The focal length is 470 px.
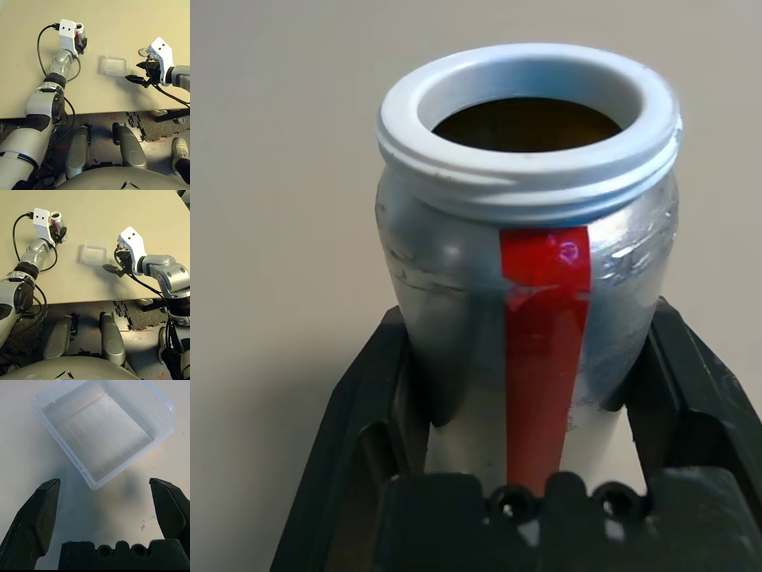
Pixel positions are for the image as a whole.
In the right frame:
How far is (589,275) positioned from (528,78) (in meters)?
0.04

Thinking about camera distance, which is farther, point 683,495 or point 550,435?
point 550,435

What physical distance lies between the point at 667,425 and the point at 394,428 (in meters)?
0.05

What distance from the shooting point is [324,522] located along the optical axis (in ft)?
0.21

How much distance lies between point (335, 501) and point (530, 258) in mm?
43

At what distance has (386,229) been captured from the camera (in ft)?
0.24

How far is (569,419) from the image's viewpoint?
3.46 inches

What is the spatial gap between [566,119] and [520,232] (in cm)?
3.4

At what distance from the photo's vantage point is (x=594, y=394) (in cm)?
8.6

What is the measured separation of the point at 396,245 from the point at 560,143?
0.126ft

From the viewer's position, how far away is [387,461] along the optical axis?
0.08 meters

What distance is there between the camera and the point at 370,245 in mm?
184

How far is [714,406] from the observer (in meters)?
0.07

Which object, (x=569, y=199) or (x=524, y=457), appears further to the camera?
(x=524, y=457)

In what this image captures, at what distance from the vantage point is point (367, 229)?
0.624ft

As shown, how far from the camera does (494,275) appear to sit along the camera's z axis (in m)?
0.07

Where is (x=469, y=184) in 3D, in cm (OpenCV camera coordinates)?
(-0.1, -1.3, 6.1)

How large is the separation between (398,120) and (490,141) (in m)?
0.03

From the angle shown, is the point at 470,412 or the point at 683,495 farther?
the point at 470,412

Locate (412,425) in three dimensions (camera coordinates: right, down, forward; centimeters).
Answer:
(-1.2, 2.6, 8.8)

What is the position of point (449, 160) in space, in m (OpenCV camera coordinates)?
(-0.003, -0.016, 0.061)
